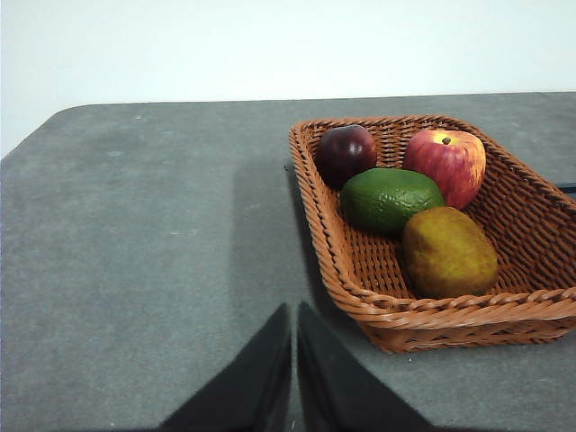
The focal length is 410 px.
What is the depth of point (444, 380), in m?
0.242
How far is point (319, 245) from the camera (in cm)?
25.2
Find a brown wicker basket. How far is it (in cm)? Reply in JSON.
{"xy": [520, 211], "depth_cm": 33.0}
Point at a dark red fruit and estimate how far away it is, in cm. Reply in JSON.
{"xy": [346, 148], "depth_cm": 38.1}
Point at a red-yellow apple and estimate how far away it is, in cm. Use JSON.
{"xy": [451, 157], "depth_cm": 34.1}
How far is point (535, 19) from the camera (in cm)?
70.1
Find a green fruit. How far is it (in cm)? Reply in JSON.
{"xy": [381, 198], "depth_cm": 31.7}
